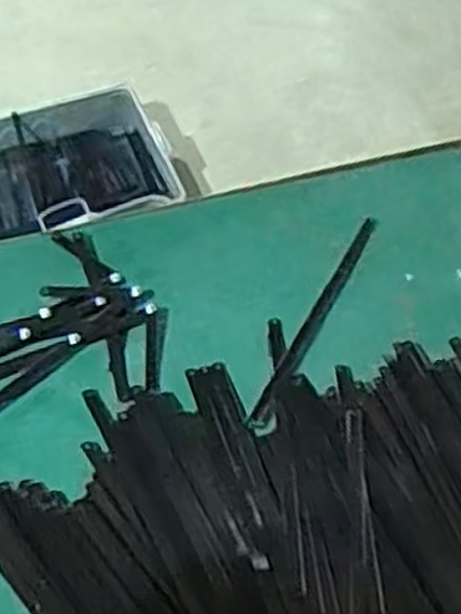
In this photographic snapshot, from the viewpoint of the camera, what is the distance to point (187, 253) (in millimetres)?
1033

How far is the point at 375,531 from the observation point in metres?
0.796

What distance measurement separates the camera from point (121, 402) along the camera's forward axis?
915mm

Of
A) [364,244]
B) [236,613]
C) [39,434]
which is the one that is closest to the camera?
[236,613]

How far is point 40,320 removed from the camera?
98.3cm

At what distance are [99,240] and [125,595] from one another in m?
0.429

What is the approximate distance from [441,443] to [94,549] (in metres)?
0.331

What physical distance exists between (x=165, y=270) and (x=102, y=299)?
0.258 feet

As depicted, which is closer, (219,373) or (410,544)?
(410,544)

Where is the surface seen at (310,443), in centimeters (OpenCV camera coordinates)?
(7.6, 12.9, 85.8)

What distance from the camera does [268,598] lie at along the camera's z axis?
0.758 meters

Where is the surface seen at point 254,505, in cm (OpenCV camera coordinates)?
(2.2, 17.7, 81.7)

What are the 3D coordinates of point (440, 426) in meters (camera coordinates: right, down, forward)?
(0.202, 0.115, 0.869)

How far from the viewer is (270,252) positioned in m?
1.021

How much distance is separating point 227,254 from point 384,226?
183mm

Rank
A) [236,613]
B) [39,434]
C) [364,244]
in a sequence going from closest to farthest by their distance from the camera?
[236,613] < [39,434] < [364,244]

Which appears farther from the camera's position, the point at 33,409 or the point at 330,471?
the point at 33,409

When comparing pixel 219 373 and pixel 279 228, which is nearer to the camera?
pixel 219 373

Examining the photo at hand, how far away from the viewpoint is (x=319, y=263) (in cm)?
99.8

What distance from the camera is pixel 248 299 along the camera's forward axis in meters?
0.980

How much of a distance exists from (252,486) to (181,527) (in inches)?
2.88

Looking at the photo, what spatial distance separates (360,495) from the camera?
81.7 cm

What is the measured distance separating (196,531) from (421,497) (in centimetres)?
20.4
